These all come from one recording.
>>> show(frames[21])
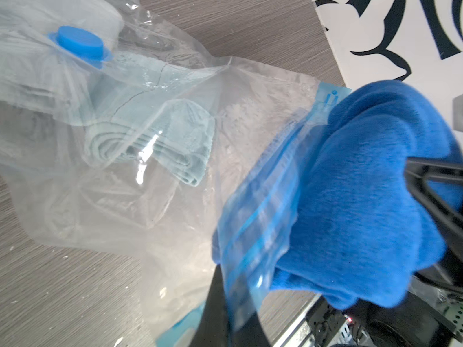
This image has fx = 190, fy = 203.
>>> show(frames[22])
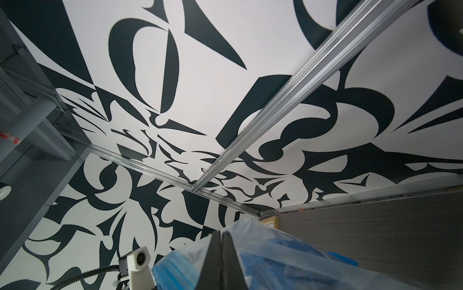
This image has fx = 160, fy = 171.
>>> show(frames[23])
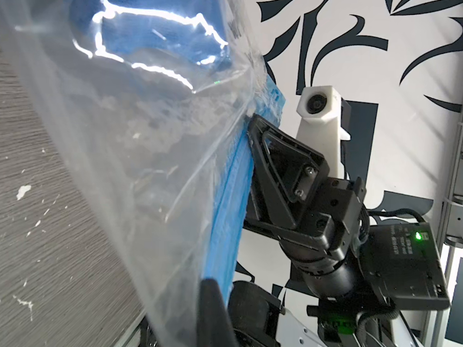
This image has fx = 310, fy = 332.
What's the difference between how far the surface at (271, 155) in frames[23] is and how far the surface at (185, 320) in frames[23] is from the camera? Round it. approx. 7 inches
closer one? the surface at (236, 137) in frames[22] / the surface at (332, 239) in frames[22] the surface at (236, 137) in frames[22]
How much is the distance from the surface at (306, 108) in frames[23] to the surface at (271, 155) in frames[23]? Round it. approx. 3 inches
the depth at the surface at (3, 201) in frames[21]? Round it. approx. 9 inches
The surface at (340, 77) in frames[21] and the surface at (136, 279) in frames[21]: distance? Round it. approx. 21 inches
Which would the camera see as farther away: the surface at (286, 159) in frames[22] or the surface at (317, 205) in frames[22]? the surface at (317, 205) in frames[22]
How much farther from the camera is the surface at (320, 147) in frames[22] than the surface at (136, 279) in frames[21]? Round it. 6 inches
